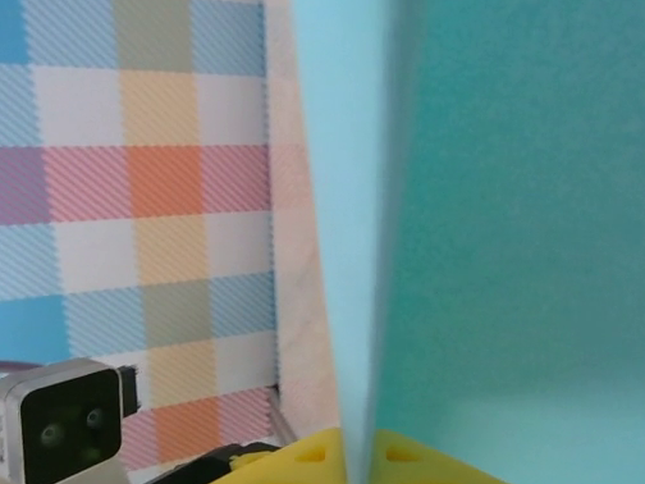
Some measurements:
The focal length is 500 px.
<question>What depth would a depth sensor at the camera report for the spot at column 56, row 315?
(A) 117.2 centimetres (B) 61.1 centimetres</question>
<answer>(B) 61.1 centimetres</answer>
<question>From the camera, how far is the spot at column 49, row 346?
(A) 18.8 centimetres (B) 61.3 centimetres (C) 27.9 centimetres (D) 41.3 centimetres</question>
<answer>(B) 61.3 centimetres</answer>
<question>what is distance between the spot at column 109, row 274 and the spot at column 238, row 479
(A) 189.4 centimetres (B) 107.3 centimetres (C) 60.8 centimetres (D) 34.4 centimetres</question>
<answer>(C) 60.8 centimetres</answer>
